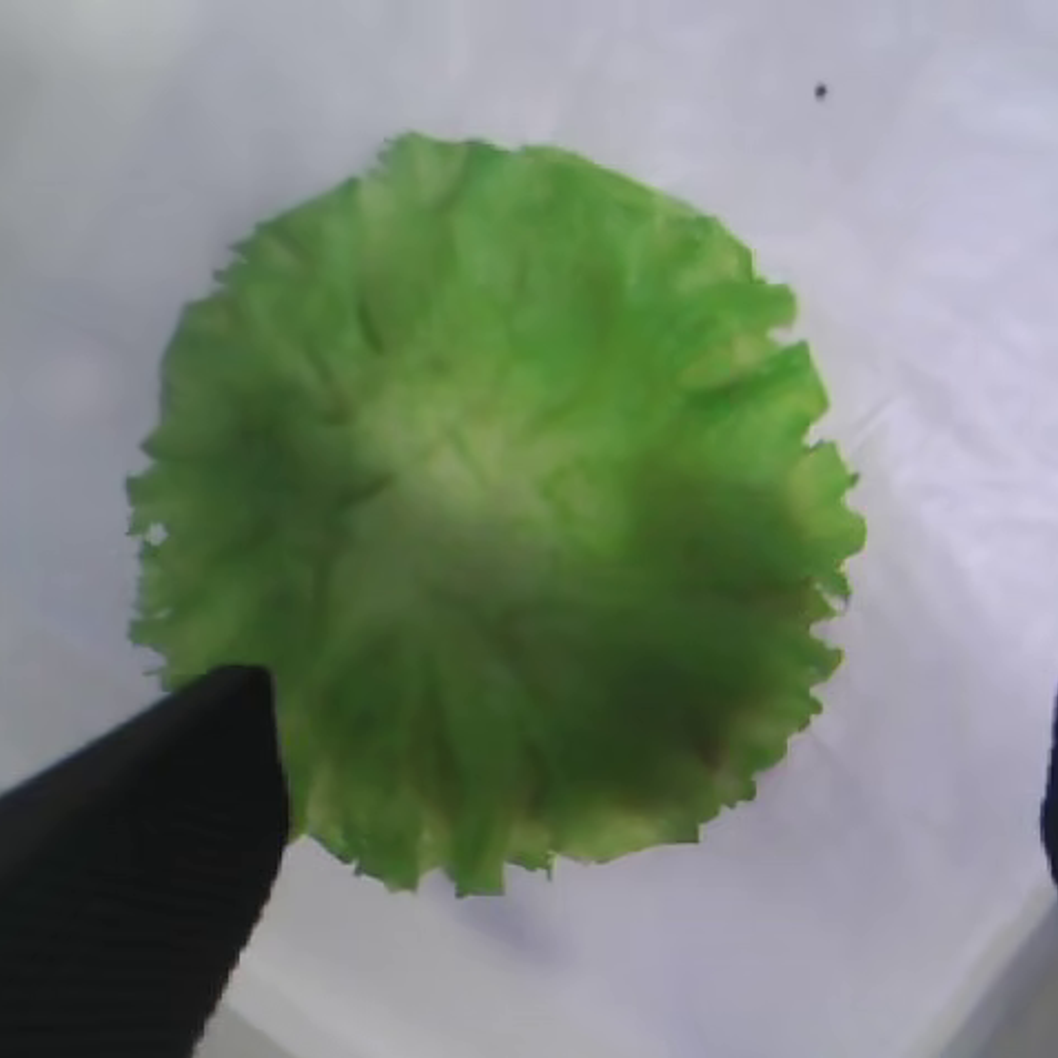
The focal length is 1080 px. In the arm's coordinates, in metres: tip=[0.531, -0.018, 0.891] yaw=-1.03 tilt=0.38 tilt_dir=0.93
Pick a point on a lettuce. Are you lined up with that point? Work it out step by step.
Lettuce: pixel (491, 500)
Spot straight below the gripper: (715, 703)
Offset right in the image ≈ -0.036 m
Offset up in the image ≈ 0.032 m
Image right, in the arm's axes = (cos(yaw), sin(yaw)) = (cos(-1.03), sin(-1.03)) = (0.515, -0.857)
Image up, in the arm's axes = (-sin(yaw), cos(yaw)) = (0.857, 0.515)
Move = offset right × image right + offset up × image up = -0.036 × (0.515, -0.857) + 0.032 × (0.857, 0.515) = (0.009, 0.047) m
Goal = tip + move = (0.531, -0.018) + (0.009, 0.047) = (0.540, 0.029) m
Distance to move = √(0.009² + 0.047²) = 0.048 m
Lined up (within 0.02 m)? 0.048 ≥ 0.02, so no
